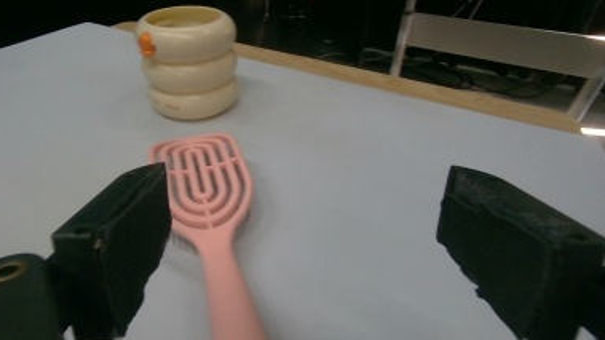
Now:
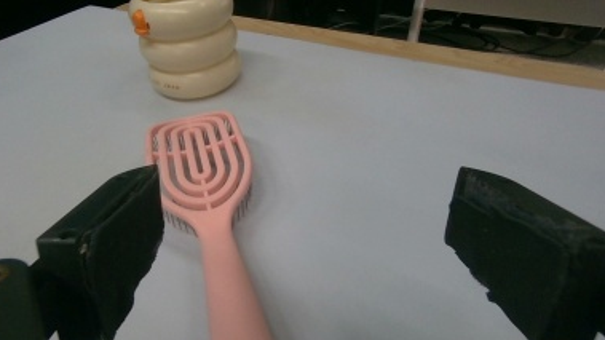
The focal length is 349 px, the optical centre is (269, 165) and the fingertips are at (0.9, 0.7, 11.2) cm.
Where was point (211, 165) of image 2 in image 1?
[212, 185]
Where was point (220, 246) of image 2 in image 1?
[221, 262]
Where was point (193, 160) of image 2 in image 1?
[195, 179]
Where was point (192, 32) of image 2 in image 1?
[195, 57]
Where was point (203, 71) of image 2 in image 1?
[203, 93]
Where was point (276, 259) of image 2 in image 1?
[274, 278]
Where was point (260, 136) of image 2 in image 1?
[257, 159]
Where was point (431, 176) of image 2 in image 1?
[417, 203]
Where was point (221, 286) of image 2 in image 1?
[224, 303]
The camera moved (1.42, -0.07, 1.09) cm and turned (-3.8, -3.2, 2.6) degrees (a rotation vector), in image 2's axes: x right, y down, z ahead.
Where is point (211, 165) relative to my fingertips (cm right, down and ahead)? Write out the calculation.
Same point in image 1: (212, 185)
Lens distortion: small
With the camera's turn undone = (212, 185) rotated by (3.8, 3.2, -2.6) degrees = (232, 164)
Shift in x = 232 - 211 = 21 px
Pixels from centre = 232 - 269 = -37 px
Depth = (focal length * move right - pixels from centre * move ahead) / shift = (349 * 1.42 - (-37) * 1.09) / 21 = (495.58 - (-40.33)) / 21 = 535.91 / 21 = 25.5 cm
Right of the camera = (x - centre x) * depth / focal length = (211 - 269) * 25.5 / 349 = -4.2 cm
Down from the camera = (y - centre y) * depth / focal length = (165 - 165) * 25.5 / 349 = 0.0 cm
From the fingertips = (right, down, depth) - fingertips = (-4.2, 0.0, 25.5) - (0.9, 0.7, 11.2) = (-5.1, -0.7, 14.3) cm
Is that point where the fingertips would close? no
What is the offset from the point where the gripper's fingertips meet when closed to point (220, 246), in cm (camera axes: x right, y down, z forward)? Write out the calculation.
Same point in image 1: (221, 262)
Lens distortion: small
With the camera's turn undone = (221, 262) rotated by (3.8, 3.2, -2.6) degrees = (245, 239)
Shift in x = 245 - 220 = 25 px
Pixels from centre = 245 - 269 = -24 px
Depth = (focal length * move right - pixels from centre * move ahead) / shift = (349 * 1.42 - (-24) * 1.09) / 25 = (495.58 - (-26.16)) / 25 = 521.74 / 25 = 20.9 cm
Right of the camera = (x - centre x) * depth / focal length = (220 - 269) * 20.9 / 349 = -2.9 cm
Down from the camera = (y - centre y) * depth / focal length = (246 - 165) * 20.9 / 349 = 4.9 cm
From the fingertips = (right, down, depth) - fingertips = (-2.9, 4.9, 20.9) - (0.9, 0.7, 11.2) = (-3.8, 4.2, 9.7) cm
Is that point where the fingertips would close? no
